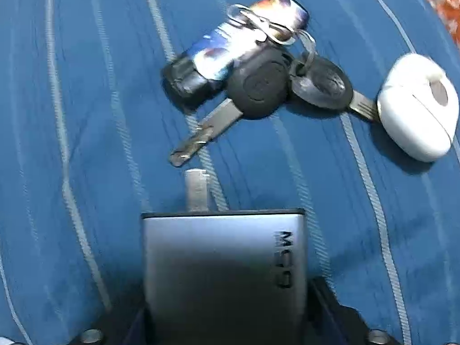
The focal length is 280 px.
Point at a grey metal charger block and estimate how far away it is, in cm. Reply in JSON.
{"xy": [224, 277], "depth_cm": 9.4}
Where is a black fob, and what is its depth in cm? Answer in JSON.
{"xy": [258, 78], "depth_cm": 11.6}
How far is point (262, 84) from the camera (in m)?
0.12
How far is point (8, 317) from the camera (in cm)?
11.8
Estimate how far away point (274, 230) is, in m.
0.10
